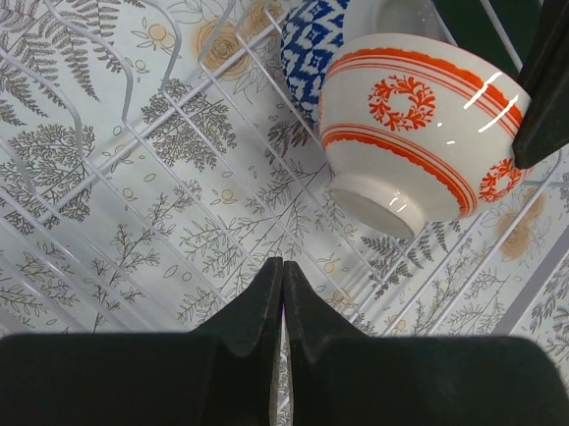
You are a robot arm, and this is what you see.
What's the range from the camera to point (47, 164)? 23.0 centimeters
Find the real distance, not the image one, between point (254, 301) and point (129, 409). 6.9 centimeters
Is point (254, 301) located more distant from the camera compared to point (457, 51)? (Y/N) N
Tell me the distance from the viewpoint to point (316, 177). 29.3 centimeters
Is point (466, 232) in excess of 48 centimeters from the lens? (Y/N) N
